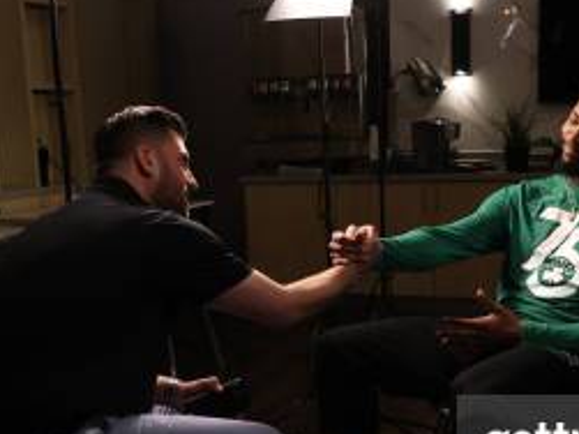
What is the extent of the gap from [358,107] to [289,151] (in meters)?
0.55

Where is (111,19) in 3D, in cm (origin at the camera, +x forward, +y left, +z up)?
(572, 109, 121)

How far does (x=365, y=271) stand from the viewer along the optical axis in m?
2.12

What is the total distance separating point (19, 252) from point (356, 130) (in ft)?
12.8

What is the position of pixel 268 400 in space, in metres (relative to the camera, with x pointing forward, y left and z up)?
(3.45, 0.08, -0.72)

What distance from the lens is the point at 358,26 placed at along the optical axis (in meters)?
5.14

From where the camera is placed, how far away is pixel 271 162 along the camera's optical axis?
18.2 ft

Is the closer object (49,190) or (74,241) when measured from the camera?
(74,241)

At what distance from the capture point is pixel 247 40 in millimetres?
5651

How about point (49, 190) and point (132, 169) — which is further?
point (49, 190)

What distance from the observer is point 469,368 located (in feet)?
6.57

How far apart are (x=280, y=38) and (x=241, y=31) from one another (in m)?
0.39

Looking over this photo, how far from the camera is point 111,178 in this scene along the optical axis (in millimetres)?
1760

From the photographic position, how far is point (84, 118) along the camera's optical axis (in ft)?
17.5

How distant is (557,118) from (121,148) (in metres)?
3.64

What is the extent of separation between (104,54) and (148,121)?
4.00 meters

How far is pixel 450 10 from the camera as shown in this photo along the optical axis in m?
5.05

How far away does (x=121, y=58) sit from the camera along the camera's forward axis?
580cm

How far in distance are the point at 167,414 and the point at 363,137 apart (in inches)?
144

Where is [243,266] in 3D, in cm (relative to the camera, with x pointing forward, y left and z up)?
(167, 9, -9)
